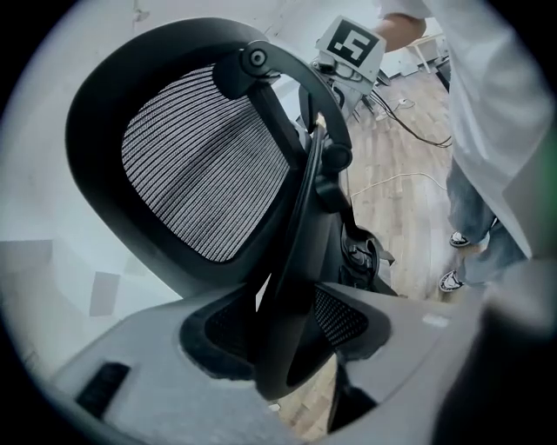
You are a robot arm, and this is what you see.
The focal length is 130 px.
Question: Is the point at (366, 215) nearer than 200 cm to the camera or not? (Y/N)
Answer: Y

